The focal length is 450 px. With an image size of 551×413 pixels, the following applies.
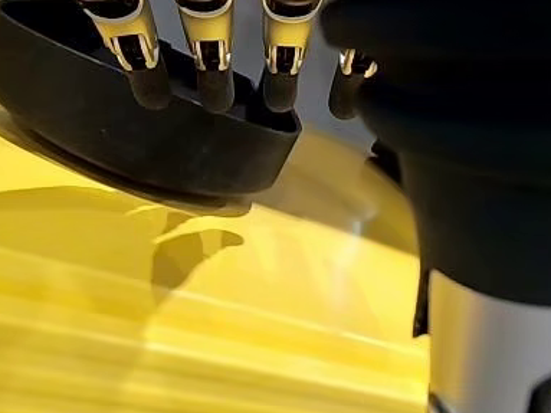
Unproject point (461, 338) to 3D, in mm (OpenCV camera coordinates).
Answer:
(27, 20, 69)

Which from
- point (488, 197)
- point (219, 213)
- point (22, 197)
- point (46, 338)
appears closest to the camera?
point (488, 197)

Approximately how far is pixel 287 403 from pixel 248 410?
0.011 metres

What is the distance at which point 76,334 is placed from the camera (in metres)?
0.099

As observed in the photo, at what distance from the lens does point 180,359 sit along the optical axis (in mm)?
108

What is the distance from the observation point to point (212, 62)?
168 millimetres

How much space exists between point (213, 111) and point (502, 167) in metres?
0.147

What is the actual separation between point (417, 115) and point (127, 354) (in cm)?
8.4

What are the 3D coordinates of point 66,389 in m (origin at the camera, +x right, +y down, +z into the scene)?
(-0.050, 0.044, 0.102)

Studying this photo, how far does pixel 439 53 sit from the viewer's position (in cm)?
5.3

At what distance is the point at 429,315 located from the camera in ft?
0.248

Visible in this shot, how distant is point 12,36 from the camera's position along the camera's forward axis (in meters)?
0.171

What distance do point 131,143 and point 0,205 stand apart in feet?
0.209

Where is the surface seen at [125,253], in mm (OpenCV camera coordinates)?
(-46, 15, 136)

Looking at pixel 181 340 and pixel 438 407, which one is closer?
pixel 438 407

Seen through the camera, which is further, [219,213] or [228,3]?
[219,213]

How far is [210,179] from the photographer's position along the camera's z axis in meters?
0.200

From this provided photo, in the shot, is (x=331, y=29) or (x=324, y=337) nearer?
(x=331, y=29)

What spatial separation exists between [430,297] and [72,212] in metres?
0.119

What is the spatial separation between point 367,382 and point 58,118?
5.85 inches

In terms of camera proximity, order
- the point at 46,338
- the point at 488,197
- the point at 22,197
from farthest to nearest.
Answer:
the point at 22,197 > the point at 46,338 > the point at 488,197

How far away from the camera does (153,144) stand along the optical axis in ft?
0.604

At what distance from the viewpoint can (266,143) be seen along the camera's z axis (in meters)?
0.204
